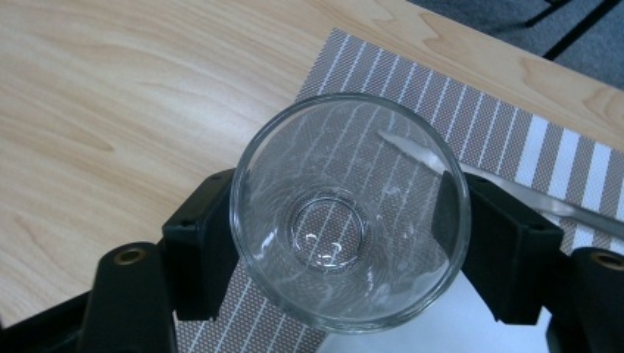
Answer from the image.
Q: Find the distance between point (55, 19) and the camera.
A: 0.215 m from the camera.
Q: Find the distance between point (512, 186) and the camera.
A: 0.201 m from the camera.
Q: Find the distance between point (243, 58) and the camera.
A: 0.217 m from the camera.
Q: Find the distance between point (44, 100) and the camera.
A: 0.200 m from the camera.
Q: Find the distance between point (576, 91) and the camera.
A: 0.227 m from the camera.
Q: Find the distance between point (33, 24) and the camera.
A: 0.213 m from the camera.
